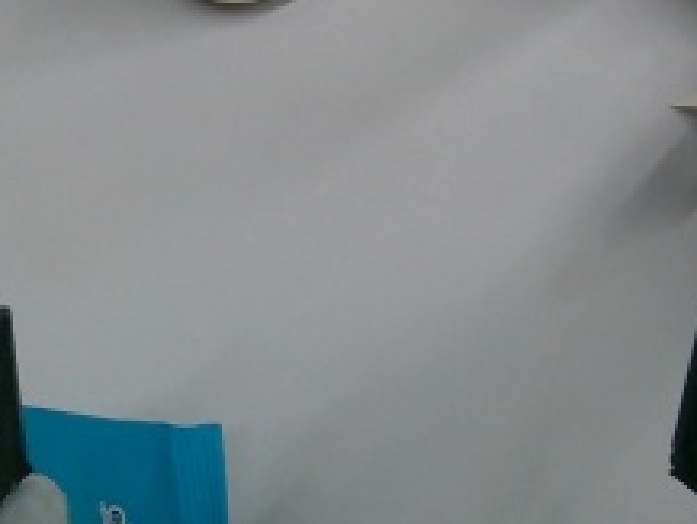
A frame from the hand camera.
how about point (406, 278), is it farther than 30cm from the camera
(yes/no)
no
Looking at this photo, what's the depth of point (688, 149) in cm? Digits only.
24.4
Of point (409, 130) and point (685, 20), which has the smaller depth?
point (409, 130)
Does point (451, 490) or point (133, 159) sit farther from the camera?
point (133, 159)
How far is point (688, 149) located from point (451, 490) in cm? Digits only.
14.9
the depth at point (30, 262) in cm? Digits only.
21.4
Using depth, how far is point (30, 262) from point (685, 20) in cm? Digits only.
26.5
